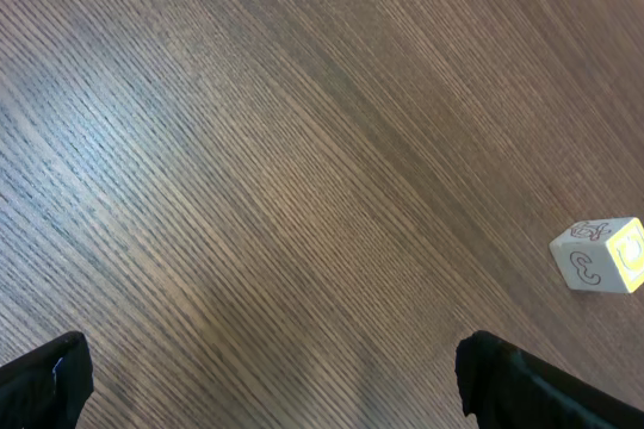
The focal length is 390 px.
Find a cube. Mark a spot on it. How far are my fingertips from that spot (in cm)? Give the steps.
Where the fingertips would meet: at (278, 352), depth ~ 9.5 cm
Cube: at (602, 250), depth ~ 19.5 cm
Forward = object depth - fingertip depth = 19.5 - 9.5 = 10.0 cm
Right of the fingertips ~ 16.5 cm
Down from the fingertips ~ -1.6 cm
Straight-line distance = sqrt(forward**2 + right**2 + down**2) = sqrt(10.0**2 + 16.5**2 + (-1.6)**2) = 19.4 cm
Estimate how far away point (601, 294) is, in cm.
23.2
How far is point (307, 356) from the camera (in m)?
0.171
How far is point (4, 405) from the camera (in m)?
0.066
